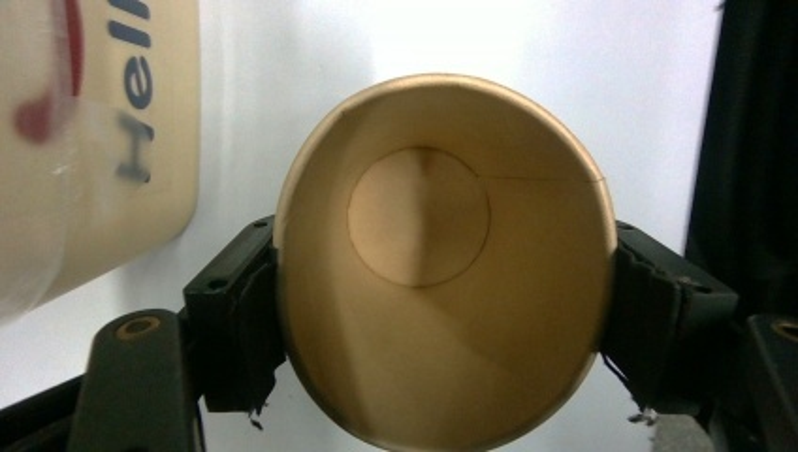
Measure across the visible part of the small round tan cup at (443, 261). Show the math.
Real size ≈ 5.9 cm
Opposite edges: (281, 261), (610, 261)
Size in the image = 610 - 281 = 329 px
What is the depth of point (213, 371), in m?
0.068
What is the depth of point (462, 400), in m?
0.089
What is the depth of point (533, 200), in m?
0.096
